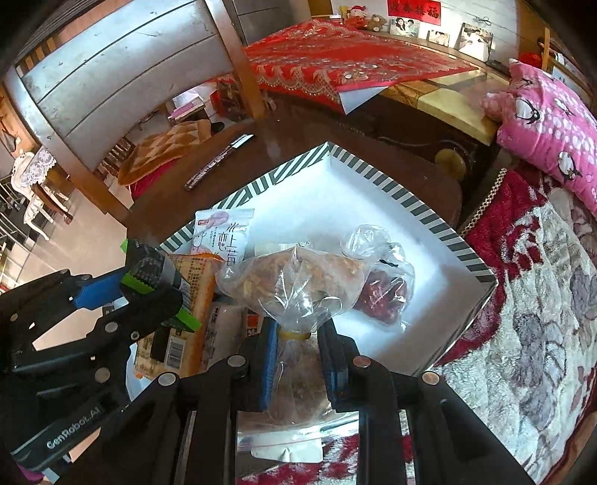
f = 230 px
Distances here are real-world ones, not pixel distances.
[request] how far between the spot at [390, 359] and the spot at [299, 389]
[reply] I'd say 8.9 cm.
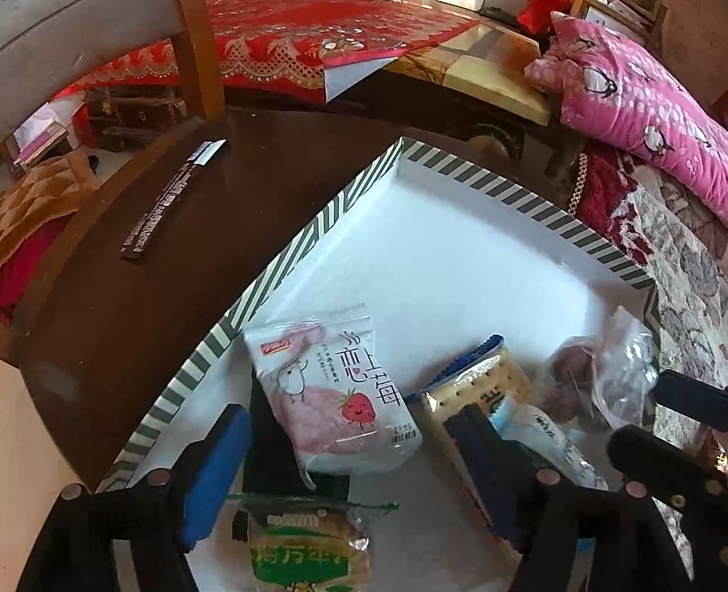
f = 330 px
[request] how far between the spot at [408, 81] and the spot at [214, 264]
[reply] I'd say 41.3 cm.
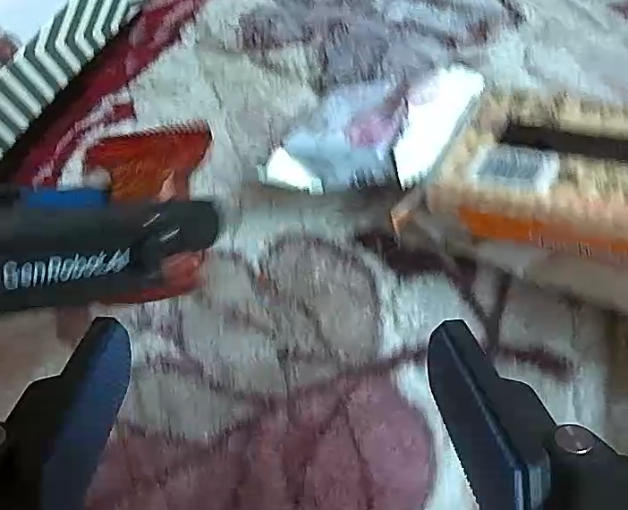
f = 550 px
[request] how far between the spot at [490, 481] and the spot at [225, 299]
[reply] I'd say 14.2 cm.
